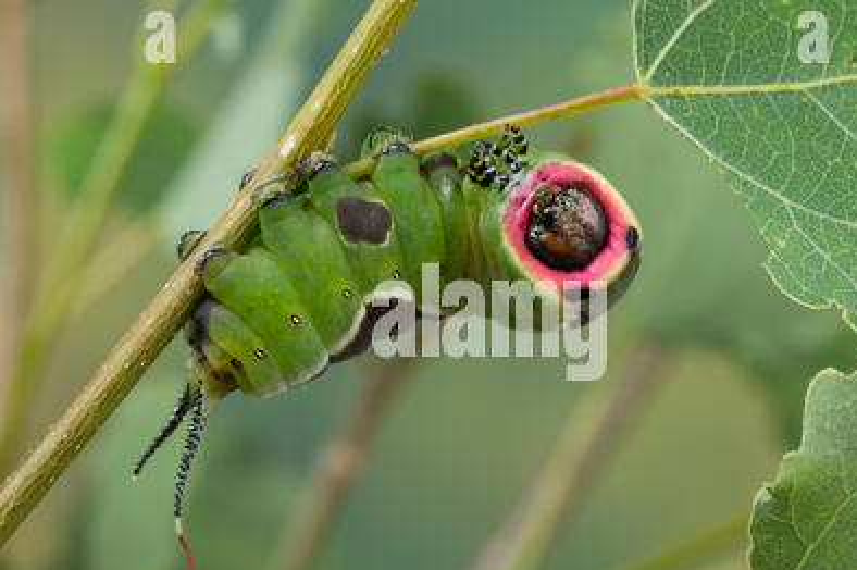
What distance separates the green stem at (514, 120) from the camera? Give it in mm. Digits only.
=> 169
